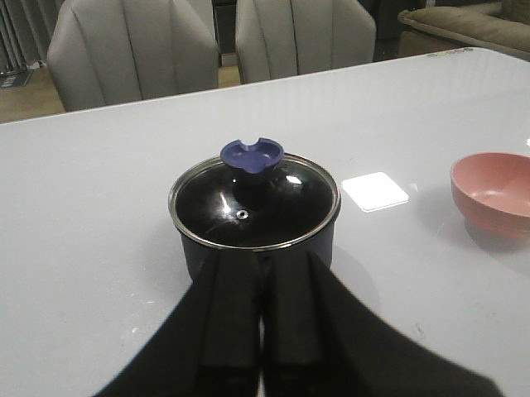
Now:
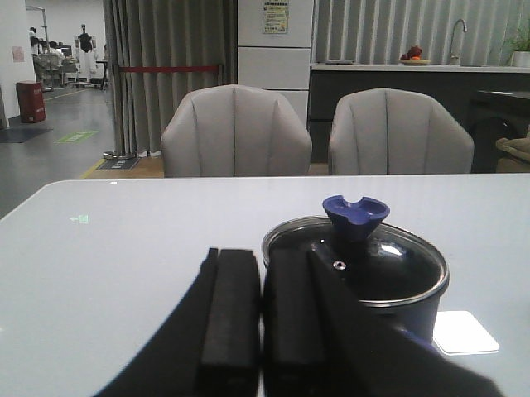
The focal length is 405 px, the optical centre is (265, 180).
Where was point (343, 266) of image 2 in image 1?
[246, 215]
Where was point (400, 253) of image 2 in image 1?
[298, 185]
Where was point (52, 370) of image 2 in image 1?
out of view
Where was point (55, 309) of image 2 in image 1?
out of view
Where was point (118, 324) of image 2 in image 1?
[39, 295]
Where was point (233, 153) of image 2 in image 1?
[134, 64]
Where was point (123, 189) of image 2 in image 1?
[13, 136]
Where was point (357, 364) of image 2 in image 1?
on the gripper
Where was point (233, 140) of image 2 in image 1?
[131, 48]
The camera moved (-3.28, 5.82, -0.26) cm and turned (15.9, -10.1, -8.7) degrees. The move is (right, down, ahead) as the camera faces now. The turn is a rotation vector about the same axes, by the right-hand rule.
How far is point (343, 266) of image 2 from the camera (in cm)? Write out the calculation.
In image 1: (246, 215)
Lens distortion: small
Corrected for the turn = (246, 215) rotated by (-15.9, 10.1, 8.7) degrees = (304, 337)
Shift in y = 337 - 266 = 71 px
Pixels from centre = 337 - 180 = 157 px
Depth = (focal length * move down - pixels from centre * move ahead) / shift = (405 * 5.82 - 157 * (-0.26)) / 71 = (2357.1 - (-40.82)) / 71 = 2397.92 / 71 = 33.8 cm
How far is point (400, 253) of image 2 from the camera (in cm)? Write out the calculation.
In image 1: (298, 185)
Lens distortion: small
Corrected for the turn = (298, 185) rotated by (-15.9, 10.1, 8.7) degrees = (365, 314)
Shift in y = 314 - 253 = 61 px
Pixels from centre = 314 - 180 = 134 px
Depth = (focal length * move down - pixels from centre * move ahead) / shift = (405 * 5.82 - 134 * (-0.26)) / 61 = (2357.1 - (-34.84)) / 61 = 2391.94 / 61 = 39.2 cm
